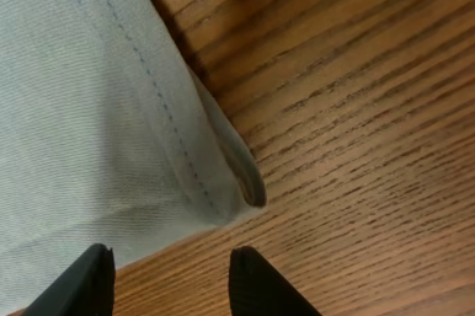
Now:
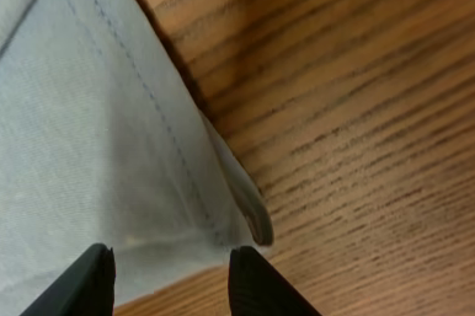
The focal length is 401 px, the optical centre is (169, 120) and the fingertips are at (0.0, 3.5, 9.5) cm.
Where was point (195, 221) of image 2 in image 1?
[184, 181]
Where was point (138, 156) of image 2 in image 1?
[123, 113]
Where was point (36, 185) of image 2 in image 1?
[17, 148]
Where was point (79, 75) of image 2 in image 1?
[57, 27]
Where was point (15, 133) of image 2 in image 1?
out of view
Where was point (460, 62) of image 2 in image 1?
[464, 8]
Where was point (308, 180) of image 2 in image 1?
[302, 140]
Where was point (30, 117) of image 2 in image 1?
[7, 74]
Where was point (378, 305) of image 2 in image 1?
[373, 269]
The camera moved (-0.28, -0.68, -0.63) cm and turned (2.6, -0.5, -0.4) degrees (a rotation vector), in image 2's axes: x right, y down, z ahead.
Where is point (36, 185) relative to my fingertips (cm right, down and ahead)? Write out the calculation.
In image 1: (17, 148)
Lens distortion: small
Corrected for the turn = (17, 148) rotated by (-2.6, 0.5, 0.4) degrees = (20, 165)
Shift in y = 165 - 185 = -20 px
Pixels from centre = 165 - 120 = 45 px
Depth = (focal length * move down - pixels from centre * move ahead) / shift = (401 * (-0.68) - 45 * (-0.63)) / (-20) = (-272.68 - (-28.35)) / (-20) = -244.33 / (-20) = 12.2 cm
Right of the camera = (x - centre x) * depth / focal length = (36 - 169) * 12.2 / 401 = -4.0 cm
Down from the camera = (y - centre y) * depth / focal length = (185 - 120) * 12.2 / 401 = 2.0 cm
Offset = (right, down, depth) - fingertips = (-4.0, 2.0, 12.2) - (0.0, 3.5, 9.5) = (-4.0, -1.5, 2.7) cm
Between the fingers? no
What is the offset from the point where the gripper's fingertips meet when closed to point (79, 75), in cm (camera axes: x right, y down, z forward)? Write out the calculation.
In image 1: (57, 27)
Lens distortion: small
Corrected for the turn = (57, 27) rotated by (-2.6, 0.5, 0.4) degrees = (62, 45)
Shift in y = 45 - 75 = -30 px
Pixels from centre = 45 - 120 = -75 px
Depth = (focal length * move down - pixels from centre * move ahead) / shift = (401 * (-0.68) - (-75) * (-0.63)) / (-30) = (-272.68 - 47.25) / (-30) = -319.93 / (-30) = 10.7 cm
Right of the camera = (x - centre x) * depth / focal length = (79 - 169) * 10.7 / 401 = -2.4 cm
Down from the camera = (y - centre y) * depth / focal length = (75 - 120) * 10.7 / 401 = -1.2 cm
Offset = (right, down, depth) - fingertips = (-2.4, -1.2, 10.7) - (0.0, 3.5, 9.5) = (-2.4, -4.7, 1.2) cm
Between the fingers? no
